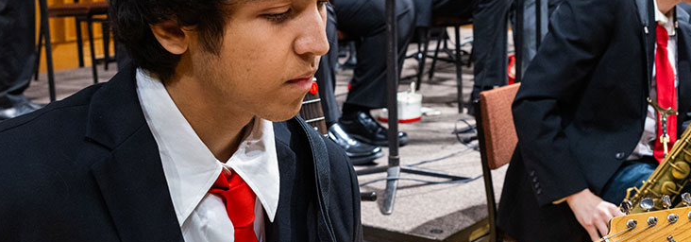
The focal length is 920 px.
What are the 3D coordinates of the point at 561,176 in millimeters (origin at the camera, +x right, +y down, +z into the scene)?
(563, 144, 2360)

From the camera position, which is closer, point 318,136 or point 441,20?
point 318,136

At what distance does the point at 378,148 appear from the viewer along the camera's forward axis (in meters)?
3.84

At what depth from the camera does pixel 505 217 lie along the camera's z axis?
2639 mm

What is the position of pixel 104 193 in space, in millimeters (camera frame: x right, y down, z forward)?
(-283, 85, 1100)

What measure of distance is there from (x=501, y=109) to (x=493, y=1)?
1996mm

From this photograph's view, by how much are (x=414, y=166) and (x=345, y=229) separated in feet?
8.03

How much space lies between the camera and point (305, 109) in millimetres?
2411

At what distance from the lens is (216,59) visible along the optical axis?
1.12 metres

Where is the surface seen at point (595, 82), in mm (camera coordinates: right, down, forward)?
(679, -104, 2458)

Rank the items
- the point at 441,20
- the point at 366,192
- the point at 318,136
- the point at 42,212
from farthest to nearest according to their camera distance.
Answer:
the point at 441,20 > the point at 366,192 > the point at 318,136 > the point at 42,212

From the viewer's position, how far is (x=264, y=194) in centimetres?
126

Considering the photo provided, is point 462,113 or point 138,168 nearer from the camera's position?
point 138,168

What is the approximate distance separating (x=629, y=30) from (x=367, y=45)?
1.71 metres

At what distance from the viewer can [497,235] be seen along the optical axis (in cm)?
271

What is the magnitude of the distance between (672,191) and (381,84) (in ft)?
5.67

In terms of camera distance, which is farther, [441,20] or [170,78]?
[441,20]

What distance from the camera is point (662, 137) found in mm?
2616

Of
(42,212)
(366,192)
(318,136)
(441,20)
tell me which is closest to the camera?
(42,212)

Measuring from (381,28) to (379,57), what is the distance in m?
0.13

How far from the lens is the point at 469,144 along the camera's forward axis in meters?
4.26

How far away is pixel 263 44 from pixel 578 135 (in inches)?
61.5

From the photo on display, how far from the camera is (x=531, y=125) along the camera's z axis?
2392mm
